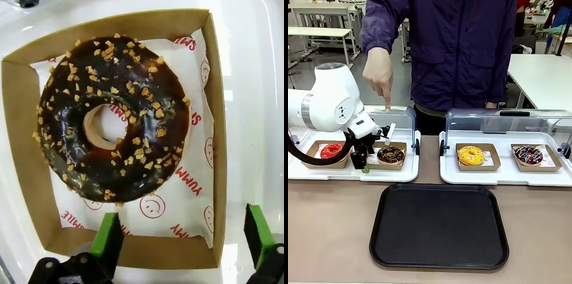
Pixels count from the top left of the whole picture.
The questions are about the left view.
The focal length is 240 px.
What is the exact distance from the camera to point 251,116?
0.420 ft

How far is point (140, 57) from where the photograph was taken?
111 millimetres

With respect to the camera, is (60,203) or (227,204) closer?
(227,204)

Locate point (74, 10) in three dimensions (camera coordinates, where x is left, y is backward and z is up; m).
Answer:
(0.047, -0.139, 0.088)

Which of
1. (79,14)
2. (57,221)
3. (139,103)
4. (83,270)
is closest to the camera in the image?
(83,270)

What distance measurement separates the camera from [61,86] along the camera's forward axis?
12.1 centimetres

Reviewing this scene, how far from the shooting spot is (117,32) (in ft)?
0.391

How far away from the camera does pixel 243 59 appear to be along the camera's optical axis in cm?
12.1

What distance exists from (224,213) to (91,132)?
3.50 inches

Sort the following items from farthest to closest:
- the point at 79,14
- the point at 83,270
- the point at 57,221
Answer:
the point at 57,221 → the point at 79,14 → the point at 83,270

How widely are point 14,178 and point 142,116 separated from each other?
0.150 meters

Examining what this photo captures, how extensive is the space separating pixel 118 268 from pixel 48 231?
2.78 inches

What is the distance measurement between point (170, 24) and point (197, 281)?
18.9 cm

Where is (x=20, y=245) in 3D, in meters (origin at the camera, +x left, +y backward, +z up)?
(0.135, -0.219, -0.112)

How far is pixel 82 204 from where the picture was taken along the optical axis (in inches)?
6.82

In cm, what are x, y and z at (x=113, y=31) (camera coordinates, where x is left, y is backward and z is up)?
(1.7, -11.9, 6.0)

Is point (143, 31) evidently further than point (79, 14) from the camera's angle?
No

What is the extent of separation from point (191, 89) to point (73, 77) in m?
0.067

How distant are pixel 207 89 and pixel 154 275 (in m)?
0.155

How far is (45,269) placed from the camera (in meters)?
0.088

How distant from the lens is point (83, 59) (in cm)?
11.7

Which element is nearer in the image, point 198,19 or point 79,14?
point 198,19

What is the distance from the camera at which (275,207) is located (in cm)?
13.6
